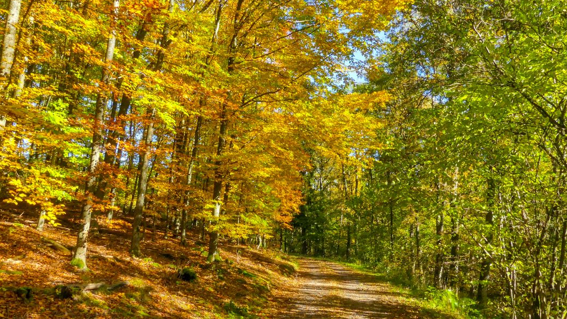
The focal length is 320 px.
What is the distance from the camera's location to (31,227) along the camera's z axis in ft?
40.4

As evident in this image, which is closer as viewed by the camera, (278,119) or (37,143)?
(37,143)

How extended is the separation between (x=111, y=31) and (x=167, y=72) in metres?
4.21

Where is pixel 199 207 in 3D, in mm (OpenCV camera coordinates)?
(-4061, 2348, 15620)

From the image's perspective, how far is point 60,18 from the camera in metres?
8.30

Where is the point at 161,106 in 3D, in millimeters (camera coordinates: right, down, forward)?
(-3564, -1538, 9544)

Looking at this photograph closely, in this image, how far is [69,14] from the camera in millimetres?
8187

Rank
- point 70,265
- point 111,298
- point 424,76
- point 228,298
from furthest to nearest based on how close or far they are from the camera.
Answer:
point 424,76, point 228,298, point 70,265, point 111,298

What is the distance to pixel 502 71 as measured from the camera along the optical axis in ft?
19.5

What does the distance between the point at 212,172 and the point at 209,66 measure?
4.25m

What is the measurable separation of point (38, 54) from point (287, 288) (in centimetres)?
1292

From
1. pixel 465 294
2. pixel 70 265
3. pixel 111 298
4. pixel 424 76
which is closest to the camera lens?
pixel 111 298

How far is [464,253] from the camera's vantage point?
14121mm

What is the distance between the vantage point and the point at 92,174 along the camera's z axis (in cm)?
884

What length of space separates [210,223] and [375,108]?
11.0m

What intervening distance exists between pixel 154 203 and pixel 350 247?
29.2 meters

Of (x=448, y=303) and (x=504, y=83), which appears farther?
(x=448, y=303)

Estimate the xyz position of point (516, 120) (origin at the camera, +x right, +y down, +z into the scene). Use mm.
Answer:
(4384, -725, 5915)

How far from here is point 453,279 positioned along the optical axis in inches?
471

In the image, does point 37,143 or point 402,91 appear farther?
point 402,91

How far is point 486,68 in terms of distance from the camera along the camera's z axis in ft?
22.1

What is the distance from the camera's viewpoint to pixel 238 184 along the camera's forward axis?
14589 mm

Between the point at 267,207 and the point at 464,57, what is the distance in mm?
11054
